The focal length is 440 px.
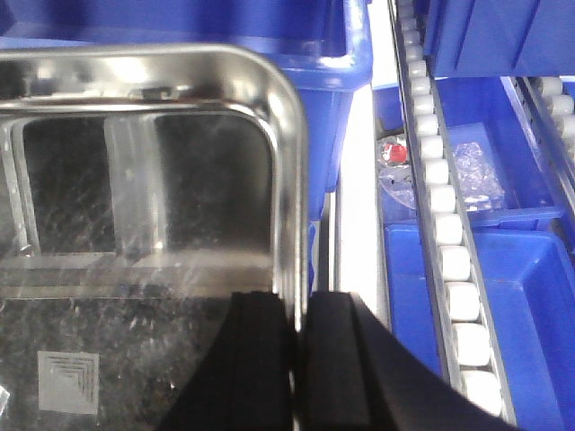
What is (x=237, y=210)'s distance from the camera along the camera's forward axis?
0.159m

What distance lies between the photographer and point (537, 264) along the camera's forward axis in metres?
0.828

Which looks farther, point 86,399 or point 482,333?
point 482,333

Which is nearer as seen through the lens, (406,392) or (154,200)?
(406,392)

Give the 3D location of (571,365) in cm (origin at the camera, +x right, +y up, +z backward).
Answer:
(45.4, -26.3, -71.3)

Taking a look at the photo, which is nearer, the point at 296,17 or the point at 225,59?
the point at 225,59

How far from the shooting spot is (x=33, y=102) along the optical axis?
0.561ft

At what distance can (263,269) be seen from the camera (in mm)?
170

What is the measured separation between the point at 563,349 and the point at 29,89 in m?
0.850

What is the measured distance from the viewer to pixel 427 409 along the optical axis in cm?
6.9

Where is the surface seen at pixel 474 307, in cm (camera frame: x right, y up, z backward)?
(14.7, -8.3, -35.1)

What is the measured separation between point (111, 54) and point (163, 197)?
0.052 metres

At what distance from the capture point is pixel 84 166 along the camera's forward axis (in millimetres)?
163

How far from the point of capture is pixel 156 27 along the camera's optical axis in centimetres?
63.0

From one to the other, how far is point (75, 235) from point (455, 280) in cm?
30.0

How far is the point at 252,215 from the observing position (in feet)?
0.534

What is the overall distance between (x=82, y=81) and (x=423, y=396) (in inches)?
6.02
